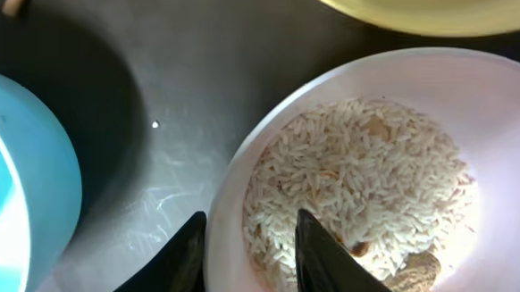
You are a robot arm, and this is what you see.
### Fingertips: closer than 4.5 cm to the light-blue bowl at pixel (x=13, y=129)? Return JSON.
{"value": false}

